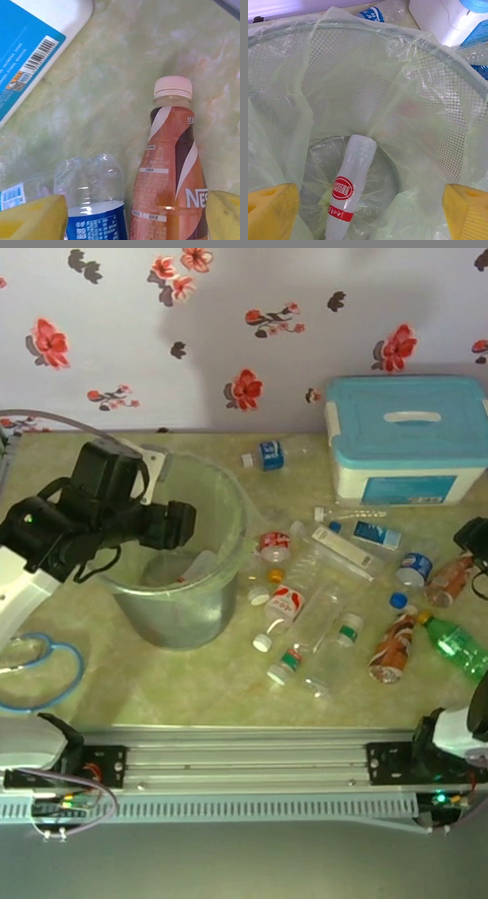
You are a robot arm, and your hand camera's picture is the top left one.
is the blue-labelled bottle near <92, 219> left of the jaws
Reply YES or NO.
YES
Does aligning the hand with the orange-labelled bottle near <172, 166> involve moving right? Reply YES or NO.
YES
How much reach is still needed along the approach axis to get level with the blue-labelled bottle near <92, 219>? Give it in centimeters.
5.6
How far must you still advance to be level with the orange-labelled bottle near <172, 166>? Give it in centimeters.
6.2
